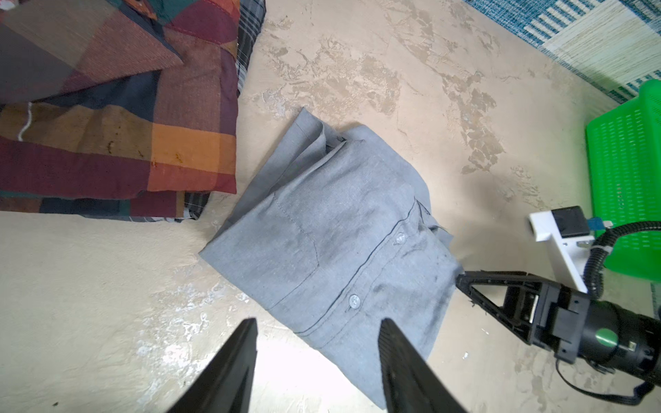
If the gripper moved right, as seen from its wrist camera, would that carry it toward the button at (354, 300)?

Yes.

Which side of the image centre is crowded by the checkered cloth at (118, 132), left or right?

Left.

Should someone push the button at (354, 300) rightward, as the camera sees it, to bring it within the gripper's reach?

No.

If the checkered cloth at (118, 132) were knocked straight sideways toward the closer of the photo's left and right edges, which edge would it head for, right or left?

Left.

